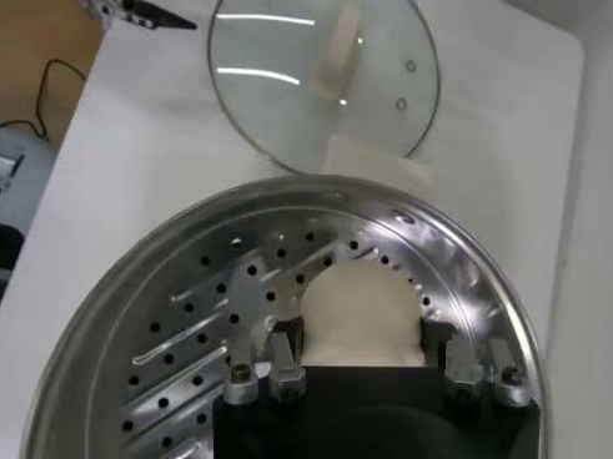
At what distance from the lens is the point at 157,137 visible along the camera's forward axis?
1.464 feet

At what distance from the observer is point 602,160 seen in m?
0.49

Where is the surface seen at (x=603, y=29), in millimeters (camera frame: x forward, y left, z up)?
(548, -427, 288)

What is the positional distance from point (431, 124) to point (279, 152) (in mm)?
196

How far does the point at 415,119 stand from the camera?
0.49 meters

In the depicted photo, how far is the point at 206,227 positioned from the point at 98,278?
0.20m

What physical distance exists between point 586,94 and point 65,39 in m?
1.28

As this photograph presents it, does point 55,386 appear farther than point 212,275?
No

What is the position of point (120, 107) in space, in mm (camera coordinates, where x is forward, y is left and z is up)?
(445, 193, 127)

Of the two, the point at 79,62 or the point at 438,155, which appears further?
the point at 79,62

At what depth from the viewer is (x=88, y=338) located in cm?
22.6

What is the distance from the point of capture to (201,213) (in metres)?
0.23

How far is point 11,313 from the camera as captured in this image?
0.41m

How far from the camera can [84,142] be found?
43.6 centimetres

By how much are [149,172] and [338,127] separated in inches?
8.36

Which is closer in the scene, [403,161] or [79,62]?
[403,161]

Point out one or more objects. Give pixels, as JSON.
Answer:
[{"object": "bun", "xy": [361, 314]}]

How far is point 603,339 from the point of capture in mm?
425
